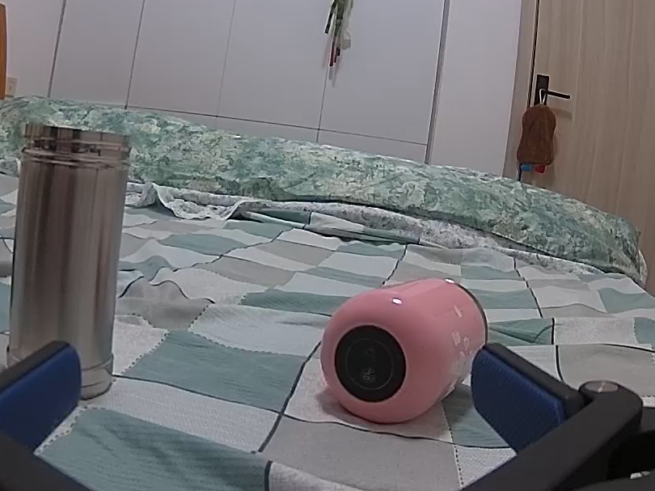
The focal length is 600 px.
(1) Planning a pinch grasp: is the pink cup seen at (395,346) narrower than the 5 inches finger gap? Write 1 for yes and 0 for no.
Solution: 1
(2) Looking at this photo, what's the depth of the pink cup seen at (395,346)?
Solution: Around 12.9 inches.
